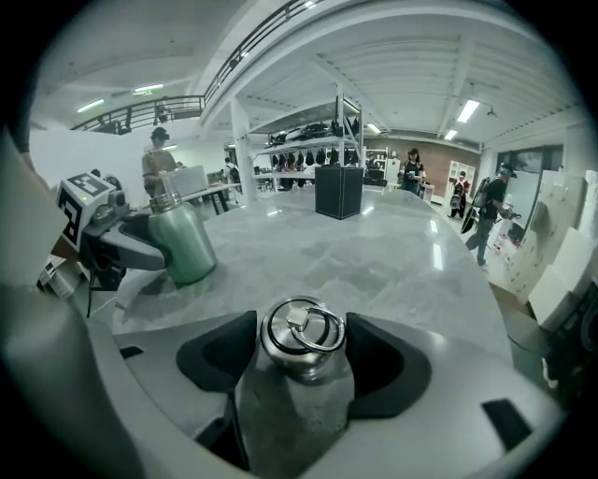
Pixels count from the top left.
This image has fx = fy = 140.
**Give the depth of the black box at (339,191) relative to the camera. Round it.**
Approx. 29 cm

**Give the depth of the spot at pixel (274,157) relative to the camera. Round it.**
Approx. 276 cm

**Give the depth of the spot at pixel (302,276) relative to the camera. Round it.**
Approx. 17 cm

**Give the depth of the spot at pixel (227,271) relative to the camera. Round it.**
Approx. 18 cm

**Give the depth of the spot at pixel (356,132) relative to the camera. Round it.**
Approx. 150 cm

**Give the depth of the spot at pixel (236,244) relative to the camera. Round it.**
Approx. 25 cm

